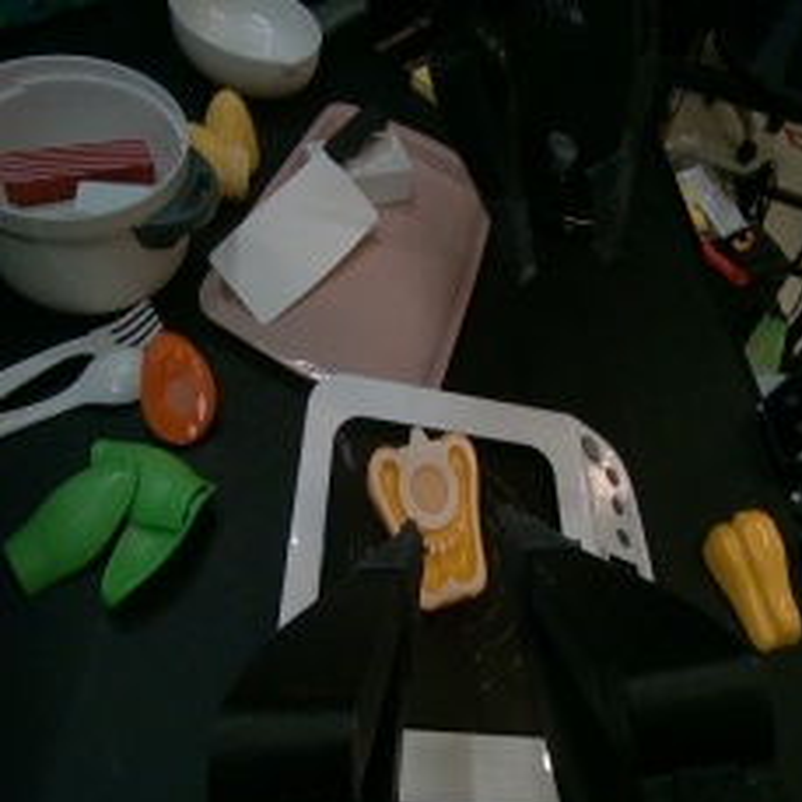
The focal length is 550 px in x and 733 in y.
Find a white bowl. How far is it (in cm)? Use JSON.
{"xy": [246, 36], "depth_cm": 43.0}
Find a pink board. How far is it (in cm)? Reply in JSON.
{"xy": [351, 299], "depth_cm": 33.8}
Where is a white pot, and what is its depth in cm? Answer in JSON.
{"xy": [78, 218], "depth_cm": 24.9}
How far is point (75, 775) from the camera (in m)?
0.199
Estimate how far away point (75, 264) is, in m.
0.262
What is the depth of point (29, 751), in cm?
20.0
